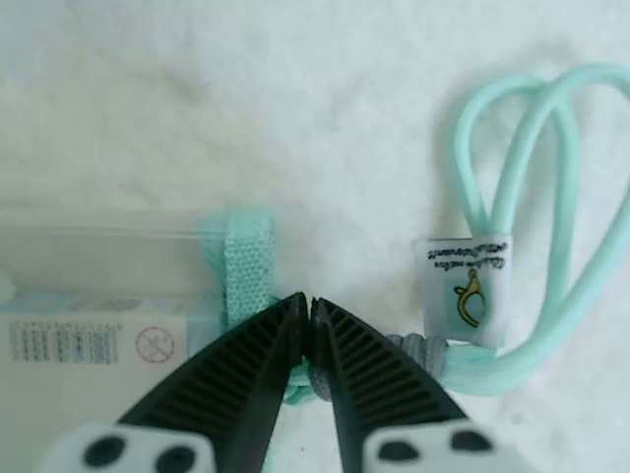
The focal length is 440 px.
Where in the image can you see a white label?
[470,291]

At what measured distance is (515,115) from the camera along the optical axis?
142 millimetres

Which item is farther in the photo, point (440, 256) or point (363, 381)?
point (440, 256)

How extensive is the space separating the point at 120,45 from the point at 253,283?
0.082 metres

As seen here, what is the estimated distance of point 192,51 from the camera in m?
0.134

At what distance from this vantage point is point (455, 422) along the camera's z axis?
82mm

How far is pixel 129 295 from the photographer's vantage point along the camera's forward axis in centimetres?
14.9

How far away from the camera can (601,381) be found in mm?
160

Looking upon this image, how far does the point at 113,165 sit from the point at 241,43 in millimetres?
56

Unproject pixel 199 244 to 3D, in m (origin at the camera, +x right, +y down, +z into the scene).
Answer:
(-0.042, 0.003, 0.146)

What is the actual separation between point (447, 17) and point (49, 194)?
0.441 feet

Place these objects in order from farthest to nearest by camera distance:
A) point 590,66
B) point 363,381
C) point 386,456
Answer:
point 590,66 → point 363,381 → point 386,456

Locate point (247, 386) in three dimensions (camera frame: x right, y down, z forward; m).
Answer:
(-0.017, 0.032, 0.094)

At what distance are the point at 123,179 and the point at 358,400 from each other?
104 mm

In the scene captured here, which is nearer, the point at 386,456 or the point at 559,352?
the point at 386,456

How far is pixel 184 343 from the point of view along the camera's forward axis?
12.8cm

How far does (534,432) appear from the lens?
0.541 feet

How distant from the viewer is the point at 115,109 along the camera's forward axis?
0.138 meters
